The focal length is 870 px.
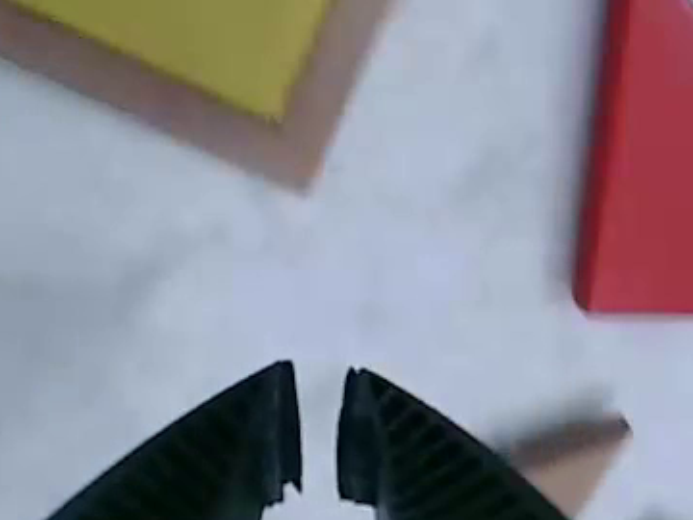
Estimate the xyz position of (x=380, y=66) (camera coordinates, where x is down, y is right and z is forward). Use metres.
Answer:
(-0.036, 0.006, 0.163)

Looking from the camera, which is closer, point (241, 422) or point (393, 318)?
point (241, 422)

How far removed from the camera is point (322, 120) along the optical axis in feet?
0.540

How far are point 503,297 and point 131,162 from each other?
0.079 m

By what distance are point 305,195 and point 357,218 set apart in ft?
0.037

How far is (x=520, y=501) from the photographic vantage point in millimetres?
99

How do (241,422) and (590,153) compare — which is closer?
(241,422)

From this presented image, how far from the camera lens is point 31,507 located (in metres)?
0.187

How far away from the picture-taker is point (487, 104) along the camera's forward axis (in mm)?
167

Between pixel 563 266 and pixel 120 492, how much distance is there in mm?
109

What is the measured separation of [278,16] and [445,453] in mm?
87

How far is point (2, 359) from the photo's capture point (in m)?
0.176

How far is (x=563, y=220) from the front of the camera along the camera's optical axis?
176 mm

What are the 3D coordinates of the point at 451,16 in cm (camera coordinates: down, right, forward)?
(-4.5, 1.9, 16.1)

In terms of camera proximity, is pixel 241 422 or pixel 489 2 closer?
pixel 241 422

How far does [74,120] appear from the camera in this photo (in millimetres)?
162

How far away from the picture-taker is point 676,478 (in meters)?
0.197

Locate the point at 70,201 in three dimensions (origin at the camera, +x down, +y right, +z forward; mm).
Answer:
(-11, -53, 167)

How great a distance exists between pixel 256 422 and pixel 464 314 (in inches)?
2.99

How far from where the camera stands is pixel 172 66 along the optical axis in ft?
0.520

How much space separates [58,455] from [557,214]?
11.5 centimetres
